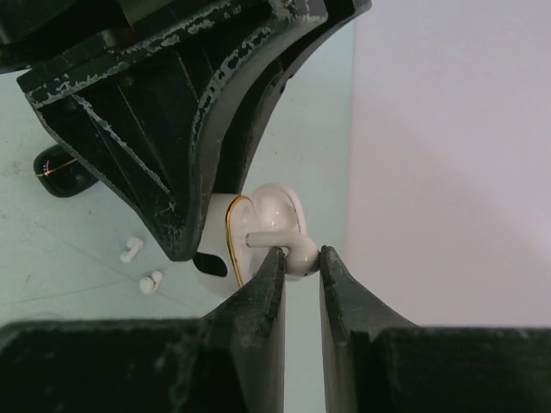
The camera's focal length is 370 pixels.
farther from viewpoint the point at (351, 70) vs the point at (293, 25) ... The point at (351, 70).
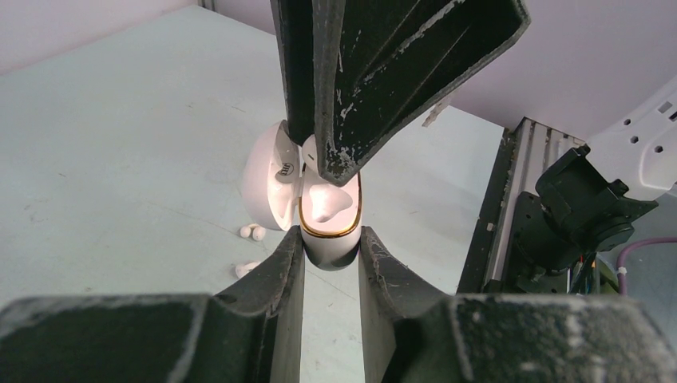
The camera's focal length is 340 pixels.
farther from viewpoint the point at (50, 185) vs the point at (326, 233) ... The point at (50, 185).
